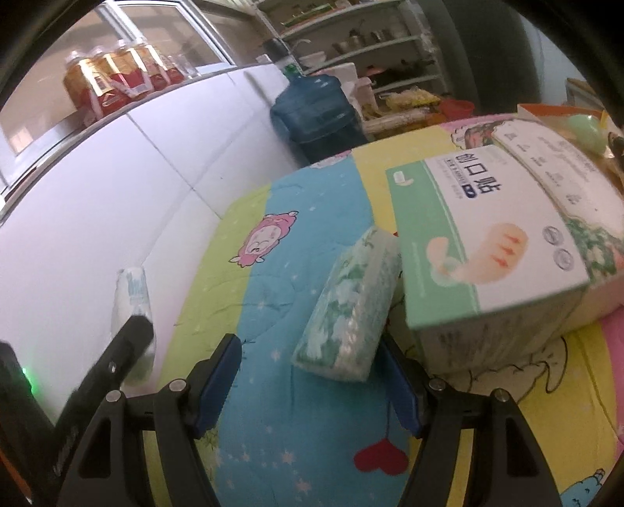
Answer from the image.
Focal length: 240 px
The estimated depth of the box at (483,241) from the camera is 0.061 m.
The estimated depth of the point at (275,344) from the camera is 0.166 m.
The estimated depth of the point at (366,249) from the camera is 0.113 m.
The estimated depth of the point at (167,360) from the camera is 0.225 m.
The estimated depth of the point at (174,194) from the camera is 0.319 m.
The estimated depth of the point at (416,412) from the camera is 0.064 m.
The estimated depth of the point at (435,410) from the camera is 0.061 m.
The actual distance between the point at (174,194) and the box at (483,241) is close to 0.388 m.
